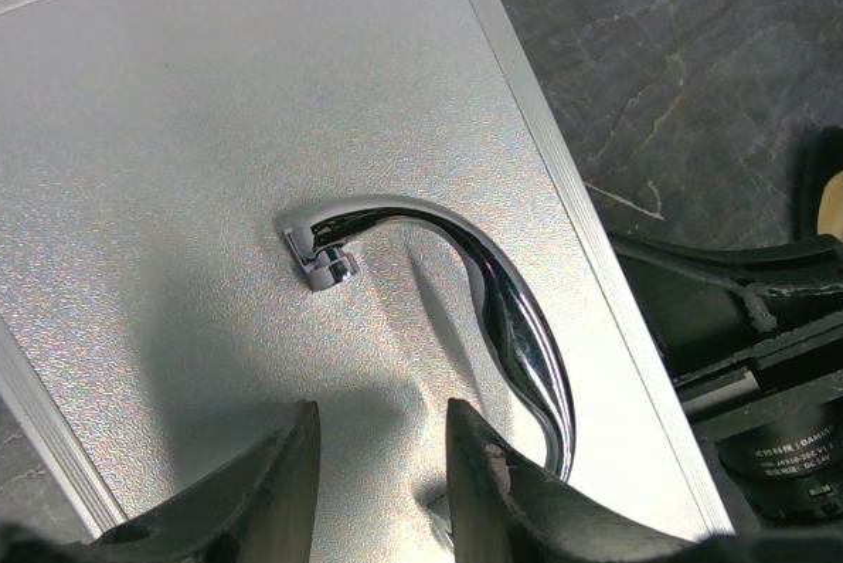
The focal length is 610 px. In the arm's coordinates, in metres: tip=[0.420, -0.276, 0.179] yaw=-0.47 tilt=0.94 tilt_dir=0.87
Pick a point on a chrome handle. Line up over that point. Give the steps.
Chrome handle: at (522, 348)
Where the gripper would land: (373, 410)
Gap right in the picture ~ 0.029 m
Gap up in the picture ~ 0.015 m
Picture right, in the arm's axes = (cos(yaw), sin(yaw)) = (cos(-0.47), sin(-0.47)) = (0.892, -0.453)
Picture up, in the arm's axes = (-sin(yaw), cos(yaw)) = (0.453, 0.892)
Move = gap right * picture right + gap up * picture up = 0.029 * (0.892, -0.453) + 0.015 * (0.453, 0.892) = (0.033, 0.000) m
New position = tip + move = (0.420, -0.276) + (0.033, 0.000) = (0.453, -0.276) m
Length of the move = sqrt(0.033**2 + 0.000**2) = 0.033 m
Already lined up (within 0.02 m)? 0.033 >= 0.02, so no
